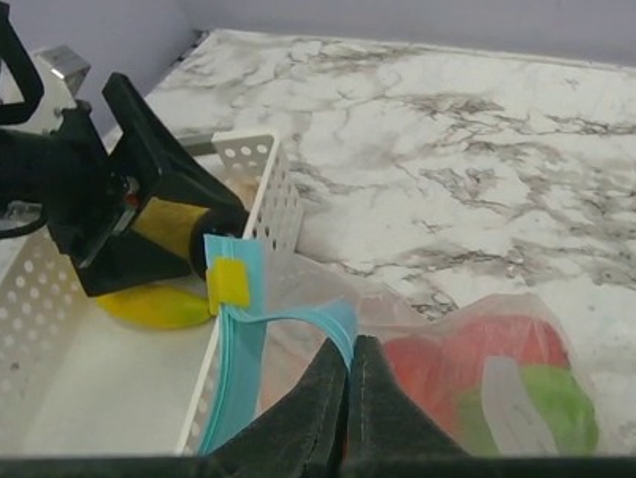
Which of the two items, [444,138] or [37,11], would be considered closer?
[444,138]

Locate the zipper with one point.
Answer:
[237, 356]

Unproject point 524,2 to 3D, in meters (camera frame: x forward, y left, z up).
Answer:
(0.571, -0.192, 0.219)

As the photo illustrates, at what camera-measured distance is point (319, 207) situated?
0.556 meters

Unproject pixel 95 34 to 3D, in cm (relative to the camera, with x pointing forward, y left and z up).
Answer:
(78.7, 26.5, 24.5)

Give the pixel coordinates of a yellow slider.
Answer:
[232,283]

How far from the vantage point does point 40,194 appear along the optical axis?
38.2 centimetres

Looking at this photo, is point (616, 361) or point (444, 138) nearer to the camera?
point (616, 361)

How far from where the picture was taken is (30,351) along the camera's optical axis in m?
0.493

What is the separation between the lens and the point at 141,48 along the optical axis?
0.841m

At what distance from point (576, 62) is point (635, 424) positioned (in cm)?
36.1

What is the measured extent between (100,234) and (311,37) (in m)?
0.437

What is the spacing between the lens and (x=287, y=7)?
75.9 cm

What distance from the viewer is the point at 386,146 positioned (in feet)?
1.908

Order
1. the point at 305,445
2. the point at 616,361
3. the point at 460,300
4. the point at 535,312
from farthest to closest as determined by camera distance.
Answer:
the point at 460,300
the point at 535,312
the point at 616,361
the point at 305,445

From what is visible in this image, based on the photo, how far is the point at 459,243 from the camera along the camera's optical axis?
0.479 m

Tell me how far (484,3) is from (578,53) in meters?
0.102

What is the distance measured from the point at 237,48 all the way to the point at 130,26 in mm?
142

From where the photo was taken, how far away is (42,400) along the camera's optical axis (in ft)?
1.664
